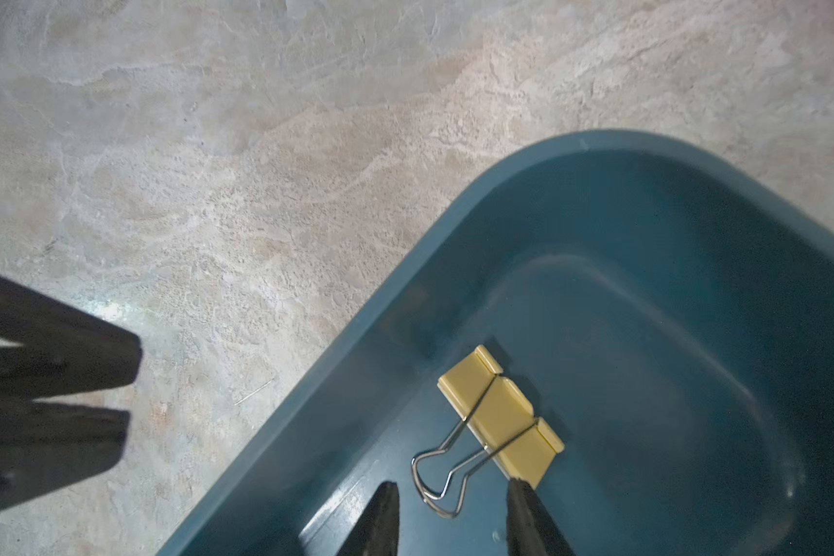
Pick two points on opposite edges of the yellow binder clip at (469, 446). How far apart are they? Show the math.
True span ~ 6.0 cm
Edges: (417, 490), (527, 400)
Span in the image = sqrt((527 - 417)**2 + (490 - 400)**2) = 142 px
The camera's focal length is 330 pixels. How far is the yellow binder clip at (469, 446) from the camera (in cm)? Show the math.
Depth = focal length * true span / span in the image = 330 * 6.0 / 142 = 13.9 cm
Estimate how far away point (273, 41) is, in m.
0.19
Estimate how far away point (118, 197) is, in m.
0.19
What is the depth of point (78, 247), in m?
0.19
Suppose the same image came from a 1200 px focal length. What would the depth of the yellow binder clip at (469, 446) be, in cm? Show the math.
Depth = focal length * true span / span in the image = 1200 * 6.0 / 142 = 50.7 cm
